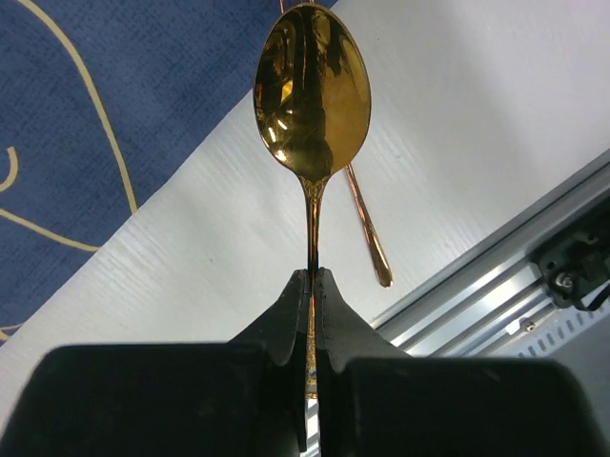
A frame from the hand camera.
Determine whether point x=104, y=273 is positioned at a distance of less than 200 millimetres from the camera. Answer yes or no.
no

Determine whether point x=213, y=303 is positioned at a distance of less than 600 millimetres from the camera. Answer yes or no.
yes

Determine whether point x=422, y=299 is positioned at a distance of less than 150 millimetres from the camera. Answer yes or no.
no

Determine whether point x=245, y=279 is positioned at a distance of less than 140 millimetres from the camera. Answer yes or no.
no

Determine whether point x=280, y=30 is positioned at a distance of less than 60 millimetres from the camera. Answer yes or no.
no

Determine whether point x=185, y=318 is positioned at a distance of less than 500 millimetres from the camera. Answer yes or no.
yes

